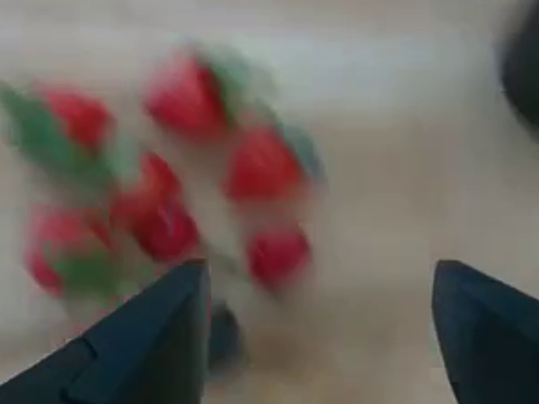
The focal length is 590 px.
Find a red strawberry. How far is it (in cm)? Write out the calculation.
Location: (277, 248)
Endpoints: (248, 266), (309, 246)
Size in the image = sqrt((309 - 248)**2 + (266 - 246)**2) = 64 px
Actual size ~ 2.7 cm
Depth = focal length * actual size / size in the image = 590 * 2.7 / 64 = 24.9 cm
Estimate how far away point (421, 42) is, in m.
0.275
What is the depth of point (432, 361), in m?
0.243
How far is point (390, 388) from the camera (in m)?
0.239
